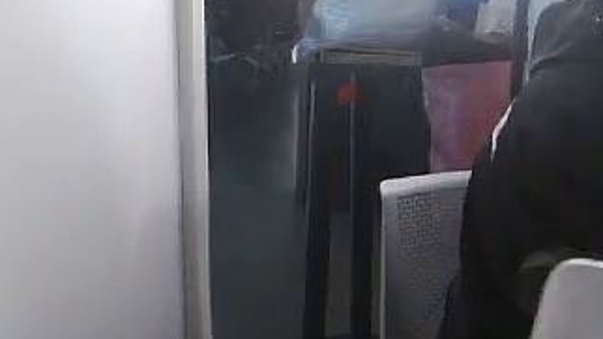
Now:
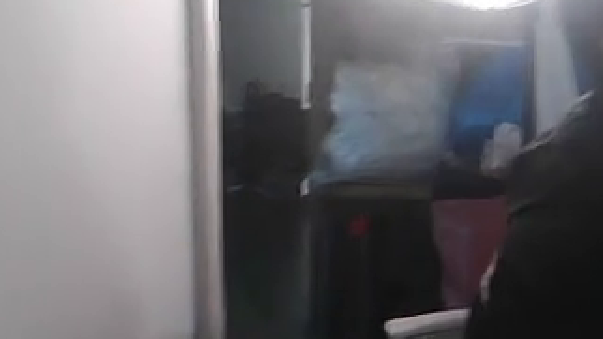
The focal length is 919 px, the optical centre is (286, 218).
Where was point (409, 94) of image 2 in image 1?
out of view
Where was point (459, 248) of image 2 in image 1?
[450, 115]
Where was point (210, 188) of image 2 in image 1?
[197, 49]
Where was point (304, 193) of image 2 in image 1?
[293, 61]
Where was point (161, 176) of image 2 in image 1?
[146, 36]
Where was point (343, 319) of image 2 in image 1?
[332, 186]
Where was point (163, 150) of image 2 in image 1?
[148, 9]
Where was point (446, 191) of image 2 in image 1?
[439, 58]
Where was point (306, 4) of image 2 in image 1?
out of view
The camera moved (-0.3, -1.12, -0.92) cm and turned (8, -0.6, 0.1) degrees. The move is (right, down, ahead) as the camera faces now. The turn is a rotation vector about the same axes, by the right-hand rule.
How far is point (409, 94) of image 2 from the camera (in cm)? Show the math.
In image 1: out of view, so can't triangulate
Estimated depth ≈ 350.8 cm
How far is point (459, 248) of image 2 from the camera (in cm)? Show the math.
In image 1: (450, 115)
Lens distortion: small
With the camera's turn undone = (450, 115) rotated by (-8, 0.6, -0.1) degrees = (459, 243)
Shift in y = 243 − 248 = -5 px, too small to triangulate
Estimated depth ≈ 348.4 cm
